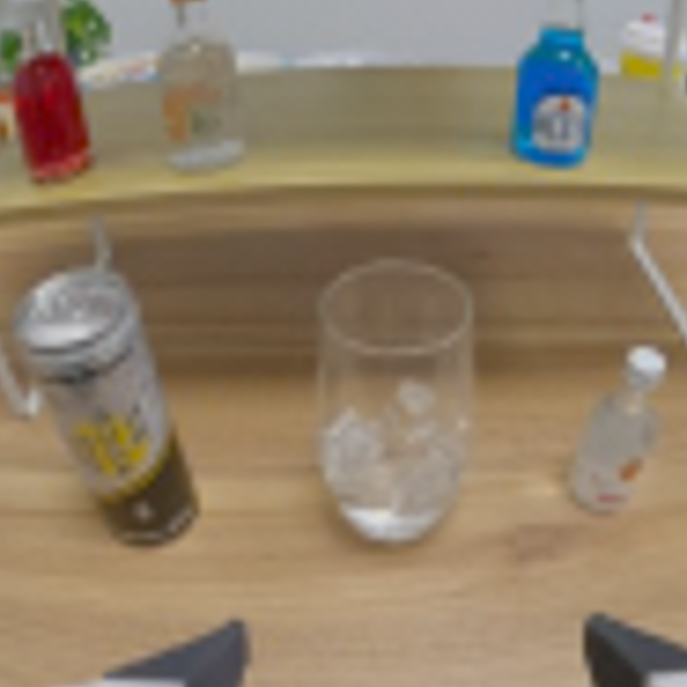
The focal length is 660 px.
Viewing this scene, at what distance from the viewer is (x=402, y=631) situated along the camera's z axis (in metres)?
0.287

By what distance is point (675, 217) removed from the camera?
0.574 m

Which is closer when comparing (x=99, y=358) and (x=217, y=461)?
(x=99, y=358)

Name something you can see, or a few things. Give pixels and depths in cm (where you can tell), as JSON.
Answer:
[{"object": "tall drink can", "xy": [107, 409], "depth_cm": 26.0}, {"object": "red bottle", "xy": [55, 107], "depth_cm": 29.0}, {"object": "small clear bottle", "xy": [624, 432]}, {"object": "two-level shelf", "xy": [365, 158], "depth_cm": 31.1}, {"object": "clear glass", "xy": [395, 402]}, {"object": "blue bottle", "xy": [557, 84], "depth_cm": 27.2}]

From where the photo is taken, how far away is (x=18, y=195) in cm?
30.9

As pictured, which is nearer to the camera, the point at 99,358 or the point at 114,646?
the point at 99,358

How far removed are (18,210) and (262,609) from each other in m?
0.236

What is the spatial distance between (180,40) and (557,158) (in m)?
0.191

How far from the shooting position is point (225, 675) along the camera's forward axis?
0.394 feet

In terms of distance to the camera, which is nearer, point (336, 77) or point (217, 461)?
point (217, 461)

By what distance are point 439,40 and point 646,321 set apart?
5.823ft

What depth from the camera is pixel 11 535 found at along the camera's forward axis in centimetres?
33.2

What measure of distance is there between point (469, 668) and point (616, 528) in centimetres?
11.7

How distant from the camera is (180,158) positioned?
0.995 ft

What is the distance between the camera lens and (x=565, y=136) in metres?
0.286

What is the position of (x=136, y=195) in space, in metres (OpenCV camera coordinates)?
(-0.101, -0.071, 0.297)

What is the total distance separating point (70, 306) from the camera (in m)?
0.253

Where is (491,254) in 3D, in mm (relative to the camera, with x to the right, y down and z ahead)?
(124, -74, 530)
